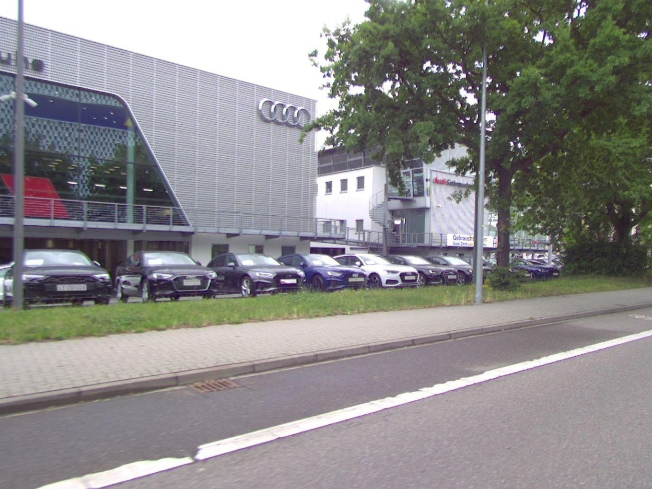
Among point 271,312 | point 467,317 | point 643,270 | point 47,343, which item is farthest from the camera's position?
point 643,270

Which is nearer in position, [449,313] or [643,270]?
[449,313]

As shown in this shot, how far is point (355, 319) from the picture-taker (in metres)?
9.48

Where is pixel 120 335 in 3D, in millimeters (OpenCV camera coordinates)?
(-3118, 1341, 7373)

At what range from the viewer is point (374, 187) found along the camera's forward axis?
43.4 meters

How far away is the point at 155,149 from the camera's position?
27179 millimetres

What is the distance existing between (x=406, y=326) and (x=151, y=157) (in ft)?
73.9

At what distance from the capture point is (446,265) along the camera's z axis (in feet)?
60.6

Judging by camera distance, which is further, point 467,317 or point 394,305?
point 394,305

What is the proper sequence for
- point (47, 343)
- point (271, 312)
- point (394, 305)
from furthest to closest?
point (394, 305)
point (271, 312)
point (47, 343)

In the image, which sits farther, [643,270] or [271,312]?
[643,270]

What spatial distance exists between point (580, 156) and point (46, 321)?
17.8 metres

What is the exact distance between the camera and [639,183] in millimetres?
18958

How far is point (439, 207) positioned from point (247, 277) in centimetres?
3069

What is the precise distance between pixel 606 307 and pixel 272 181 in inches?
895

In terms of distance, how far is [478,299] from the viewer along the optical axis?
12.8 meters

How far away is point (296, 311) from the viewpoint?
9.69 meters

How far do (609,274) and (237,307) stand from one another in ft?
69.4

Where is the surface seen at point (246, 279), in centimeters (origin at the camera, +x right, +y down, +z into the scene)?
(-229, 98, 1387)

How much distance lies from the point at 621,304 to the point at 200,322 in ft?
39.0

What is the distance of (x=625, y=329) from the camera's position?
31.2 feet

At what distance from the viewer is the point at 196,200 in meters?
28.6

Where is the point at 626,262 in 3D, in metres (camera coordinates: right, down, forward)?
(15.39, 0.90, 23.72)
